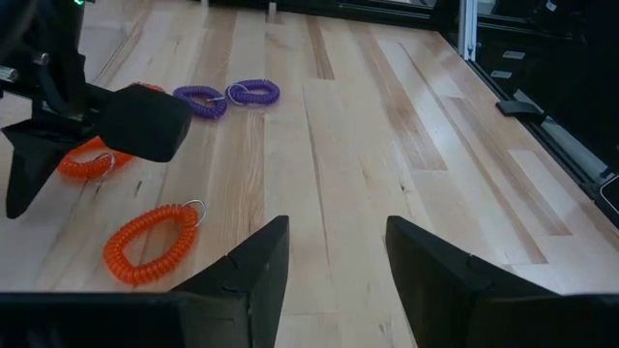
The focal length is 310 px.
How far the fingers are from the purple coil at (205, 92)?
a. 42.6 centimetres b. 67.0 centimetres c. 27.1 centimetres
c.
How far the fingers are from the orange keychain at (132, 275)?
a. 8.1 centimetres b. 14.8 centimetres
b.
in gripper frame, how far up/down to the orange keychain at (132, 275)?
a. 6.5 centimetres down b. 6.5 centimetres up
a.
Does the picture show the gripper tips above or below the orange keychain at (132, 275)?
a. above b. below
a.
